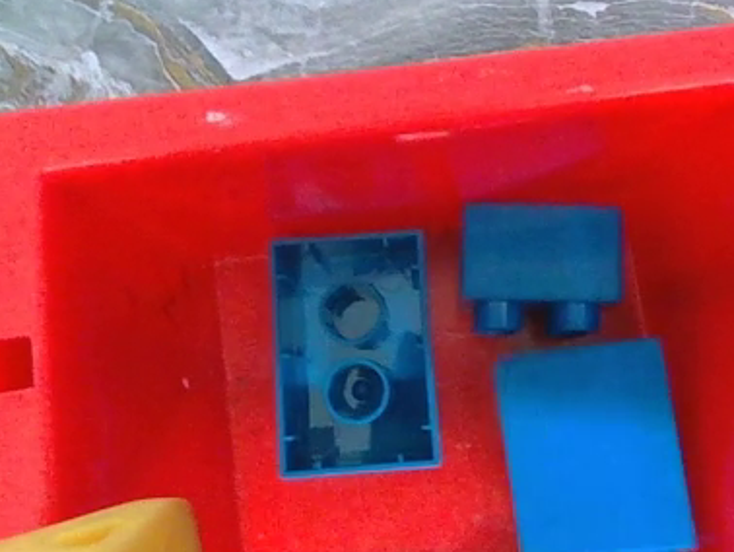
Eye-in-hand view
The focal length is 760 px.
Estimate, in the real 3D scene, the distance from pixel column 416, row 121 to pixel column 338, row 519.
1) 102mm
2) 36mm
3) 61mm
1
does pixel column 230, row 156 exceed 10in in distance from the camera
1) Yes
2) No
2
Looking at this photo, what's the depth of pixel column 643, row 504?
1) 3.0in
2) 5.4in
2
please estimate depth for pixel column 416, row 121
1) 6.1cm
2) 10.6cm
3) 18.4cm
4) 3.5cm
2
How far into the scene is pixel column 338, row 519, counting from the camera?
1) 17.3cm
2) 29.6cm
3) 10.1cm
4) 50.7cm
1
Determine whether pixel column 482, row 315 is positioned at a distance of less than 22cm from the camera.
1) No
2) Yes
2
